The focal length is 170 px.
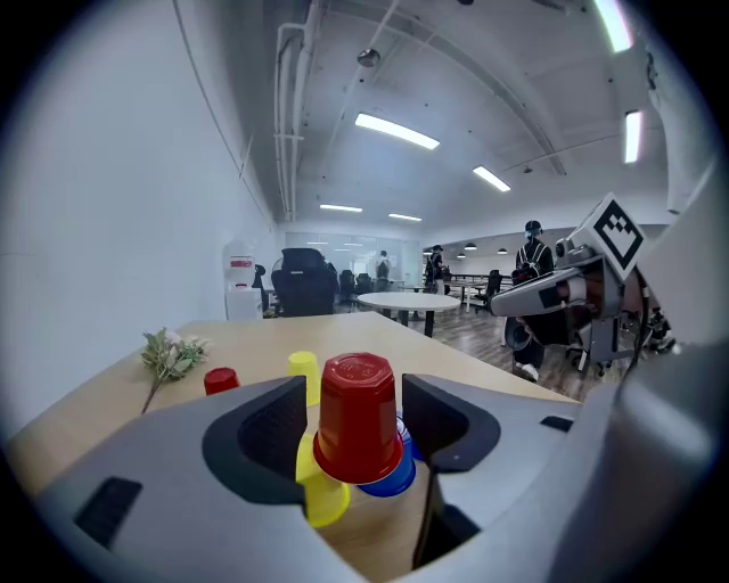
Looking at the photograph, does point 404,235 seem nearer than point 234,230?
No

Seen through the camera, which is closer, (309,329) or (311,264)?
(309,329)

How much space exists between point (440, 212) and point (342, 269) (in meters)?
4.049

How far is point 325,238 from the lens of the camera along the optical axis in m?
5.213

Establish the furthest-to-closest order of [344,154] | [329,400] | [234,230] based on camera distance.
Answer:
[344,154], [234,230], [329,400]

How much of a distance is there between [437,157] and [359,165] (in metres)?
1.871

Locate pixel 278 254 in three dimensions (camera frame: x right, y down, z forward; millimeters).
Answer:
(-2534, -1161, 4875)

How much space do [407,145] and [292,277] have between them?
3.703m

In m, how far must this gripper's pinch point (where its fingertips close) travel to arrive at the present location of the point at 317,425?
0.192

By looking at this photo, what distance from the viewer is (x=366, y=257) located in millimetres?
5595

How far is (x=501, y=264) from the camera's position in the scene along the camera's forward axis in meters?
4.640

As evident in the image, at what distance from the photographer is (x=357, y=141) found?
9.262 feet

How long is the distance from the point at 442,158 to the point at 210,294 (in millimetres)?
4816

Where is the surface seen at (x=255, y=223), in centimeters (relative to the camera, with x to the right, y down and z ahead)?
(-172.6, -112.3, 243.4)

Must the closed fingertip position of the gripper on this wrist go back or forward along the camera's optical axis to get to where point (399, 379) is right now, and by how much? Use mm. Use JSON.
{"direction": "forward", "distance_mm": 228}

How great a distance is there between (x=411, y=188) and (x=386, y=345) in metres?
5.520

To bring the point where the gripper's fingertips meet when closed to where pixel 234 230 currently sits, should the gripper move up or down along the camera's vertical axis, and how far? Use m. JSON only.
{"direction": "up", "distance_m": 0.712}

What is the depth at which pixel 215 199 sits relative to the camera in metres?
1.039

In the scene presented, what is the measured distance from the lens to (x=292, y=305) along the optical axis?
127.5 cm

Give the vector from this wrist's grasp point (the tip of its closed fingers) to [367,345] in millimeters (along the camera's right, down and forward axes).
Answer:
(9, 113, 413)

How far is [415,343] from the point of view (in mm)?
537

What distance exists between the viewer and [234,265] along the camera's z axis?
1352mm

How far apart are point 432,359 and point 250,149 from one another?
2863 millimetres

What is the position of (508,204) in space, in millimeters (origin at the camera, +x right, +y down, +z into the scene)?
(3996, -2409, 3536)

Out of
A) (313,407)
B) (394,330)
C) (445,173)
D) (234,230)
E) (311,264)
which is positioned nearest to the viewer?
(313,407)

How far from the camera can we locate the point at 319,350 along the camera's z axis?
0.482 metres

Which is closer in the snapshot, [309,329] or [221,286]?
[309,329]
